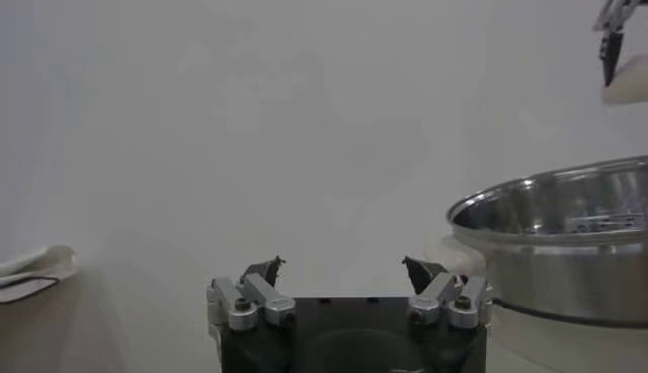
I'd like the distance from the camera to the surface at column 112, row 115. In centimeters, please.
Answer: 61.1 centimeters from the camera.
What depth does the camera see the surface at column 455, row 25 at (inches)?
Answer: Roughly 24.8 inches.
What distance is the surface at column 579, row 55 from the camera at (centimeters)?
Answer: Close to 64.2 centimeters.
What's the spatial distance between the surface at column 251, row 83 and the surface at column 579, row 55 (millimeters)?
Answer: roughly 637 millimeters
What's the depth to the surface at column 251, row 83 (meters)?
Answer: Looks like 0.620 meters.
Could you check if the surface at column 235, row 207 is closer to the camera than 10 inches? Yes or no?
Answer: no
